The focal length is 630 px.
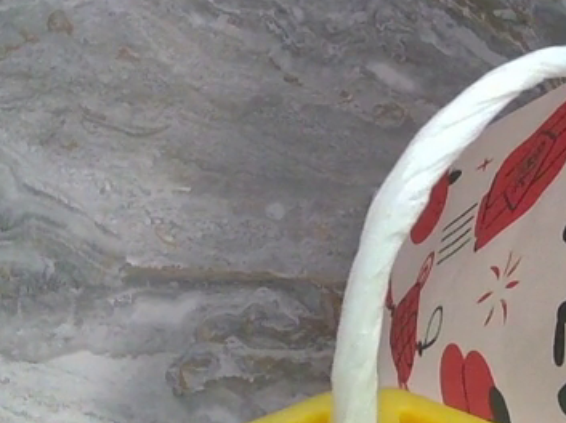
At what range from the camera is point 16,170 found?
0.358 meters

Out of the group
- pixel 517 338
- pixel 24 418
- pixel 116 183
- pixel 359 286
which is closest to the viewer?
pixel 359 286

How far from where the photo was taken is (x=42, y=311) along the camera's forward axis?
346mm

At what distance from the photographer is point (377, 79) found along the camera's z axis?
0.391m

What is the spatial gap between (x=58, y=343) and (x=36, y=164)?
98mm

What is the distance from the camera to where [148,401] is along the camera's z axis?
0.342m

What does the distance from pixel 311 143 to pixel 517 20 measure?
6.72 inches

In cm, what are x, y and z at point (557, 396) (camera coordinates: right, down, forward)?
(5.3, 3.6, 11.9)

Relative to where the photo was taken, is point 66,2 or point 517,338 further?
point 66,2

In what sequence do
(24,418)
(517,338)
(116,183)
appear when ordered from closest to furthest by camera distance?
1. (517,338)
2. (24,418)
3. (116,183)

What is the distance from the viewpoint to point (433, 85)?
394mm

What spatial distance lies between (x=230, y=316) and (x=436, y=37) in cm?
22.0

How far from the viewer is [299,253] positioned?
36.5cm

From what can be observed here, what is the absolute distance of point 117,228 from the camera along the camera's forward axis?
1.174ft

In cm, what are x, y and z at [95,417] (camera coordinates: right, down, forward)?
(-9.5, 10.5, 33.8)

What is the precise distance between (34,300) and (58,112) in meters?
0.104

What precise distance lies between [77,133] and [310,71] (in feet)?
0.459

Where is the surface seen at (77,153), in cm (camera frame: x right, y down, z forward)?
(-11.3, -3.3, 36.4)

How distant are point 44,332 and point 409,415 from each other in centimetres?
30.1

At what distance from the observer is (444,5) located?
1.331 ft

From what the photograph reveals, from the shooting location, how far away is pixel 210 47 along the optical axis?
1.258 feet

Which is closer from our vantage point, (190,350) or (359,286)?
(359,286)

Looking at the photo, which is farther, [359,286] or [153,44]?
[153,44]
